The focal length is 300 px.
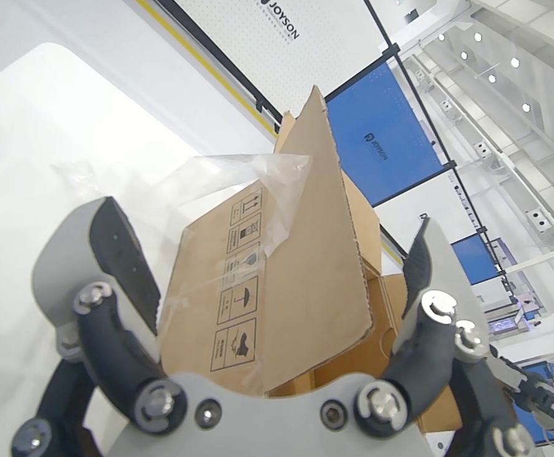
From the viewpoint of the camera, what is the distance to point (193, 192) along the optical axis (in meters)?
0.280

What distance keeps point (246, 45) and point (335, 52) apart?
679 millimetres

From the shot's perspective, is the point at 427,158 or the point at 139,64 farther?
the point at 427,158

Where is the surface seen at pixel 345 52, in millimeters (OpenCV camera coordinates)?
(519, -1338, 2152)

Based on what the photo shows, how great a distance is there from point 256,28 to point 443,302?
2.390 m

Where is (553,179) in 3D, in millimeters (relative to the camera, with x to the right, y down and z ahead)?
(5066, -872, 5229)

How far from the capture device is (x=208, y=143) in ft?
5.620

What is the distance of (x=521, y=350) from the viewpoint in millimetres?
4664

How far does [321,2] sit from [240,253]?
7.376ft

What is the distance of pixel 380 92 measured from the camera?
2378 mm

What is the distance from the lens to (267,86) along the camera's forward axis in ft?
7.626

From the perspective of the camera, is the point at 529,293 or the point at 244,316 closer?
the point at 244,316

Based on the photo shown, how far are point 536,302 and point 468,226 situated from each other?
2.837 meters

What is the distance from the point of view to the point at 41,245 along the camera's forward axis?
0.894ft

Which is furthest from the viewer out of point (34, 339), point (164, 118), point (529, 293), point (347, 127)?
point (529, 293)

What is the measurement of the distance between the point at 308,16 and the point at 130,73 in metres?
1.296

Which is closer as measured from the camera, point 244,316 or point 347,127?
point 244,316

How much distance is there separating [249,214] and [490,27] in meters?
6.980

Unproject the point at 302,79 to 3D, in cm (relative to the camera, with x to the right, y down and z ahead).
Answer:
(20.5, -119.7, 230.3)

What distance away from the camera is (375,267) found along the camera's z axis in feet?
1.691

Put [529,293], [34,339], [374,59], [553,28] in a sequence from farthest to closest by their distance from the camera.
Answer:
[529,293] → [553,28] → [374,59] → [34,339]

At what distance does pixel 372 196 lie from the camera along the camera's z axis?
3.303 metres

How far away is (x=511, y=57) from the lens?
16.142ft
